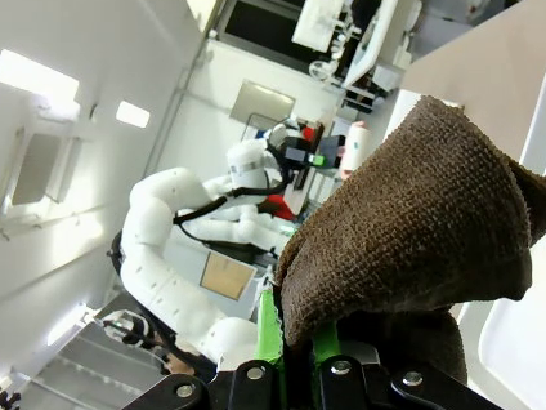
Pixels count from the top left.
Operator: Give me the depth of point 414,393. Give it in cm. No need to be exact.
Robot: Roughly 9 centimeters.
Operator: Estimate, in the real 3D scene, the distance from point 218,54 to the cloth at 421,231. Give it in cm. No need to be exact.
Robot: roughly 616 centimeters
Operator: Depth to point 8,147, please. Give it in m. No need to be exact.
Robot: Roughly 2.59 meters.
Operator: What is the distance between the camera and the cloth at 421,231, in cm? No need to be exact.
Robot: It's roughly 10 centimeters from the lens.
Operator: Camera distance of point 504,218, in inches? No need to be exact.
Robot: Its depth is about 4 inches.
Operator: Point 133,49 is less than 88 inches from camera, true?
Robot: No.
